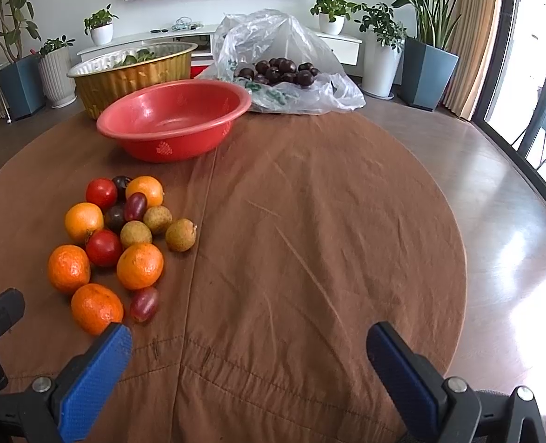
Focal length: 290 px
- the surface at <161, 222> depth (from camera): 23.0 cm.
- more remote of the surface at <480, 213> and the surface at <208, 402>: The surface at <480, 213>.
- the surface at <150, 233> depth value: 22.0 cm.
- estimated depth of the surface at <463, 164>: 143.3 cm.
- viewer distance to the surface at <442, 182>: 124.6 cm.
- camera range to the surface at <470, 122>: 204.7 cm.
- point-to-point distance the surface at <442, 182>–the surface at <161, 222>: 140.4 cm.
